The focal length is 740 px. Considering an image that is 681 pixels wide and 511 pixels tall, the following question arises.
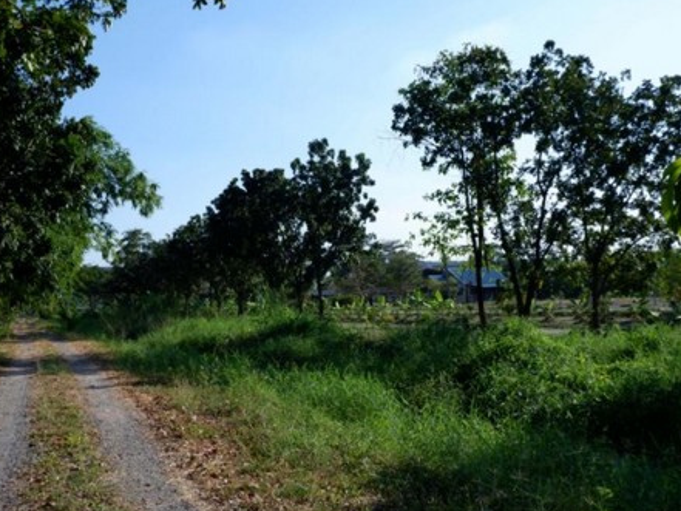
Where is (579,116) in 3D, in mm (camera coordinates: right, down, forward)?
(5624, -3272, 17768)

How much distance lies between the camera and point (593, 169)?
58.5 ft

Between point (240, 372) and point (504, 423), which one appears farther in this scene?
point (240, 372)

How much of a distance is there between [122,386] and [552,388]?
8350 mm

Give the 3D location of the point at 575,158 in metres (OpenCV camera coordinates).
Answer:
(5.60, -2.32, 18.03)

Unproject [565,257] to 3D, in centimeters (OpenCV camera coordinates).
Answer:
(566, 4, 1895)

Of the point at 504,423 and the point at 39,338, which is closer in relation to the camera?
the point at 504,423

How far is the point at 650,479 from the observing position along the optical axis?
7.03 m

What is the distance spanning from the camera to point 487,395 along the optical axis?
37.8 ft

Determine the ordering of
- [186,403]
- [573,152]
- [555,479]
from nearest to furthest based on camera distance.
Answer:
[555,479]
[186,403]
[573,152]

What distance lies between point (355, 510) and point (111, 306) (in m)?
34.2

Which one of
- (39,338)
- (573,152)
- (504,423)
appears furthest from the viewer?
(39,338)

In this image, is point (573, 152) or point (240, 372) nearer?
point (240, 372)

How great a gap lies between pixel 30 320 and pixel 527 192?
213 feet

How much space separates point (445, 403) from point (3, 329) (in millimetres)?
30808

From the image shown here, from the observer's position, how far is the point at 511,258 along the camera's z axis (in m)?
19.0

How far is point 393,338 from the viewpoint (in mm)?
16741

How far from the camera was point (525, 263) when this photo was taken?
1908 cm

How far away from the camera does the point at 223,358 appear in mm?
17166

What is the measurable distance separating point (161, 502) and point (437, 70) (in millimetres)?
14128

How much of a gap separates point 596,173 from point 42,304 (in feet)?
61.7

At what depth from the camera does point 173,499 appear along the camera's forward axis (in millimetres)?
6813

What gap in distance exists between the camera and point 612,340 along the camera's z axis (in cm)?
1426
